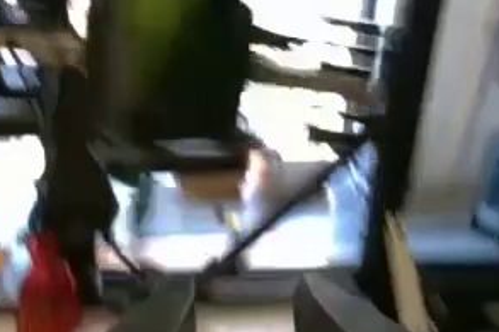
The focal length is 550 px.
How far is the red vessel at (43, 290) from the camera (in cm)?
56.9
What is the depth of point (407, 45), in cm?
55.1
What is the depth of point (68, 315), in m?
0.57
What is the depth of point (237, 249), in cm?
62.6
